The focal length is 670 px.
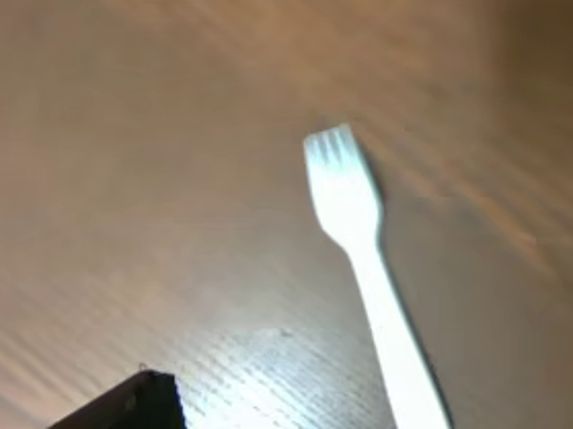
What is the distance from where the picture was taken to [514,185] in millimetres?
306

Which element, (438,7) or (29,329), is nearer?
(438,7)

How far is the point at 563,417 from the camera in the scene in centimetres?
30.2

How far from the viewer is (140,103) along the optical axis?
343mm

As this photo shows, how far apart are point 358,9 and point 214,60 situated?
0.246 feet

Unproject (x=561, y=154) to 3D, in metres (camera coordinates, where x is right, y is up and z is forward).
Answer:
(0.131, 0.028, 0.301)

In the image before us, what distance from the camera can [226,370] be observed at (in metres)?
0.334

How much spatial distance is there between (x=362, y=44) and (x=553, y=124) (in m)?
0.101

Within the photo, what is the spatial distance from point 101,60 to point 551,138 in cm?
22.4

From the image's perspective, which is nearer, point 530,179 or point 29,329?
point 530,179

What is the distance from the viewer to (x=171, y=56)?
1.116ft

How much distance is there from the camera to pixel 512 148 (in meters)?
0.306

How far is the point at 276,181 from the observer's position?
32.9cm

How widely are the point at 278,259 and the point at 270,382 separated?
59 mm

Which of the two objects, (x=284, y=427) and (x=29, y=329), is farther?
(x=29, y=329)

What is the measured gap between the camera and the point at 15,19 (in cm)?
35.6

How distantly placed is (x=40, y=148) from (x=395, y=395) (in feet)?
0.693

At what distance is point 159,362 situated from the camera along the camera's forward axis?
1.119 feet

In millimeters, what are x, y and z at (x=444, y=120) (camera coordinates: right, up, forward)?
(76, 45, 313)

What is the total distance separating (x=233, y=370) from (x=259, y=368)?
0.013 m

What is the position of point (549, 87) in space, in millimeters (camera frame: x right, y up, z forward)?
(126, 61, 302)
